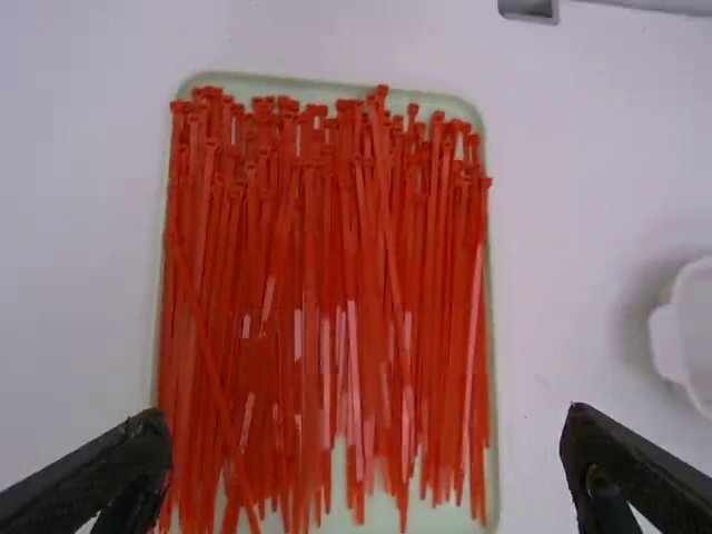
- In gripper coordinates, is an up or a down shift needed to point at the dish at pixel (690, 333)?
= down
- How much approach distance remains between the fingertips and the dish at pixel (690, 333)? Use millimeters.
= 262
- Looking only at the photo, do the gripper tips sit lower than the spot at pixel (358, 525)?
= no
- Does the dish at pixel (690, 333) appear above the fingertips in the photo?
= yes
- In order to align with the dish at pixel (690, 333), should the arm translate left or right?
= right
